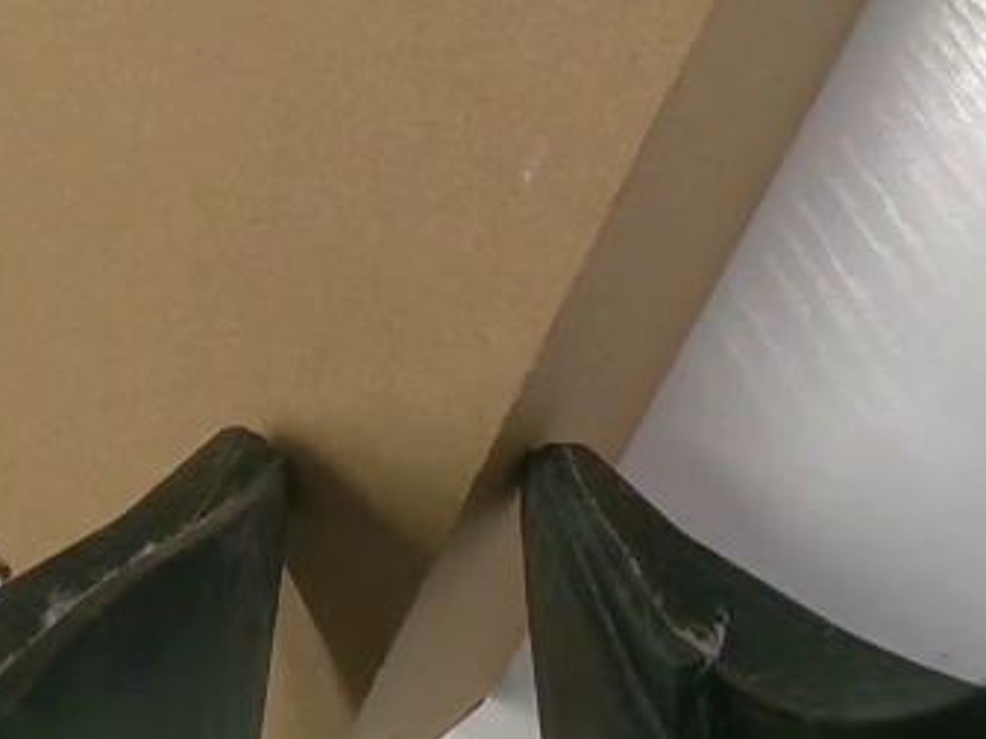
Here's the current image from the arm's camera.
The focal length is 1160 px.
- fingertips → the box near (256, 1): 6.2 cm
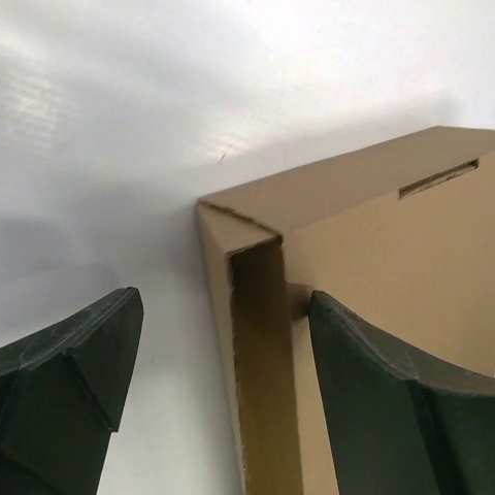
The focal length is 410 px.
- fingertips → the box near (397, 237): 7.9 cm
